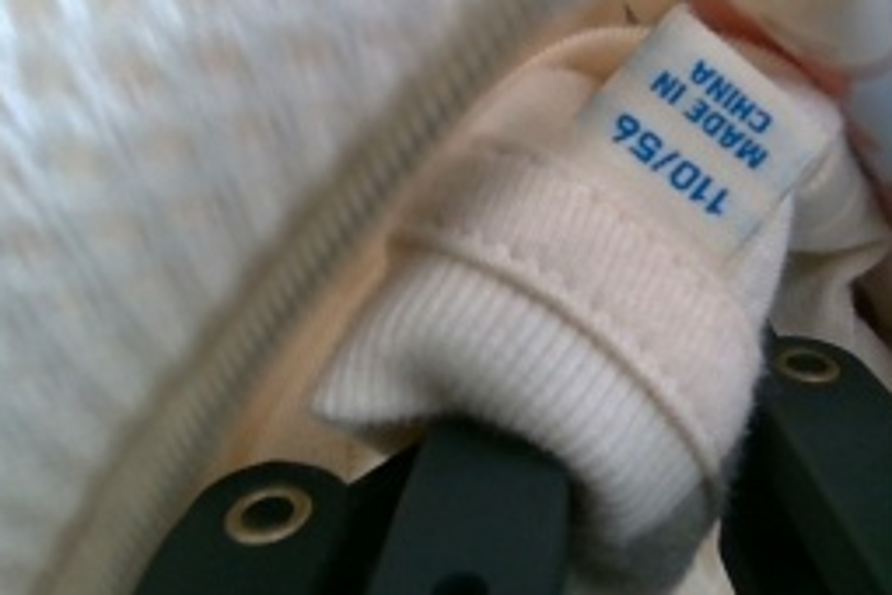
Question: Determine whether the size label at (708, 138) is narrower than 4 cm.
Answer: yes

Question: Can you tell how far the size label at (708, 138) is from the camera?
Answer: 7.5 cm

